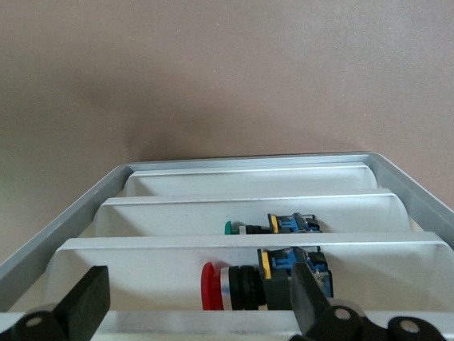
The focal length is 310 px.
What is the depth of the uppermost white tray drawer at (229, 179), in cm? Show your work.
Actual size ≈ 25.0 cm
Opposite edges: (126, 184), (374, 174)
Size in the image = √((374 − 126)² + (184 − 174)²) = 248 px
Depth = focal length × actual size ÷ size in the image = 310 × 25.0 ÷ 248 = 31.2 cm
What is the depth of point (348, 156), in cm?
31.7
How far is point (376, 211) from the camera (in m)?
0.25
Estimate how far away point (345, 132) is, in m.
0.32
